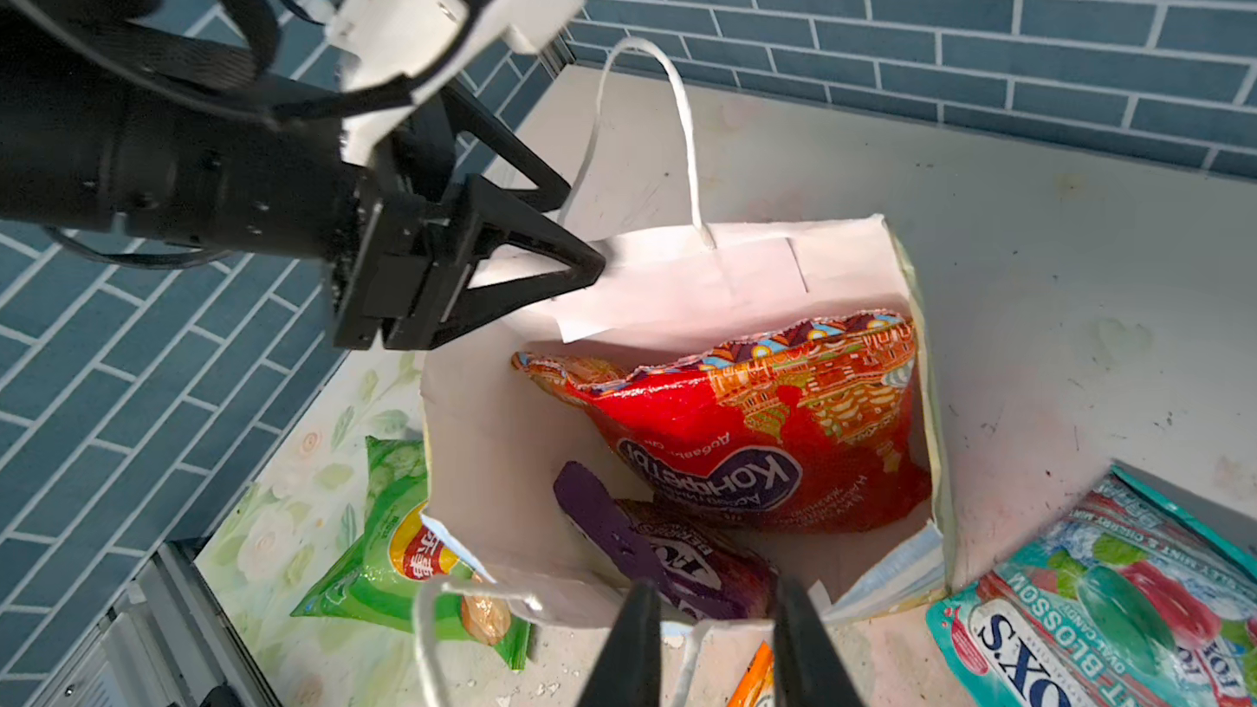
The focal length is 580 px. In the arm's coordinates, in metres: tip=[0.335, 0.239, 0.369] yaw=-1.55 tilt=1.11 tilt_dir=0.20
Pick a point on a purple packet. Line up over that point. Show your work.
Purple packet: pixel (712, 561)
Where the gripper would land: (888, 686)
Offset right in the picture ≈ -0.083 m
Offset up in the picture ≈ 0.053 m
Picture right, in the arm's axes = (cos(yaw), sin(yaw)) = (cos(-1.55), sin(-1.55)) = (0.021, -1.000)
Picture up, in the arm's axes = (-sin(yaw), cos(yaw)) = (1.000, 0.021)
Move = offset right × picture right + offset up × picture up = -0.083 × (0.021, -1.000) + 0.053 × (1.000, 0.021) = (0.051, 0.084) m
Target = tip + move = (0.335, 0.239) + (0.051, 0.084) = (0.386, 0.323) m
Distance to move = √(0.051² + 0.084²) = 0.098 m
Already lined up (within 0.02 m)? 0.098 ≥ 0.02, so no
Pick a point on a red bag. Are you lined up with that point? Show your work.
Red bag: pixel (764, 431)
Where the gripper would land: (888, 686)
Offset right in the picture ≈ -0.035 m
Offset up in the picture ≈ 0.102 m
Picture right, in the arm's axes = (cos(yaw), sin(yaw)) = (cos(-1.55), sin(-1.55)) = (0.021, -1.000)
Picture up, in the arm's axes = (-sin(yaw), cos(yaw)) = (1.000, 0.021)
Move = offset right × picture right + offset up × picture up = -0.035 × (0.021, -1.000) + 0.102 × (1.000, 0.021) = (0.101, 0.037) m
Target = tip + move = (0.335, 0.239) + (0.101, 0.037) = (0.436, 0.276) m
Distance to move = √(0.101² + 0.037²) = 0.108 m
Lined up (within 0.02 m)? 0.108 ≥ 0.02, so no
